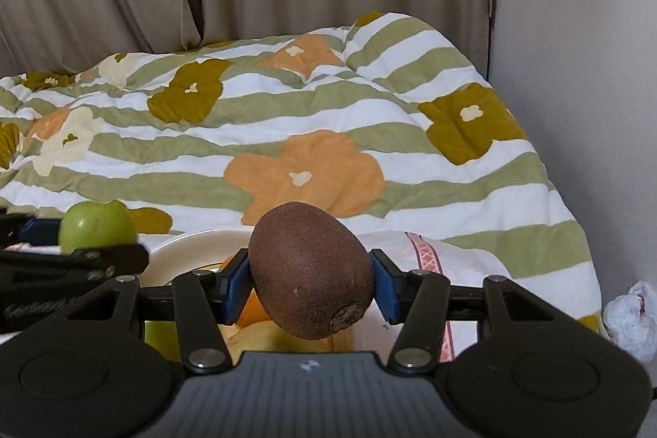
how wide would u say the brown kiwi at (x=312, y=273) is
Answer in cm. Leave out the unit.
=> 4.3
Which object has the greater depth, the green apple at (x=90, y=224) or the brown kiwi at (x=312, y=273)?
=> green apple
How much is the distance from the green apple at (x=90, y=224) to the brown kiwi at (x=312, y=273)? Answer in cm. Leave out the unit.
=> 13.7
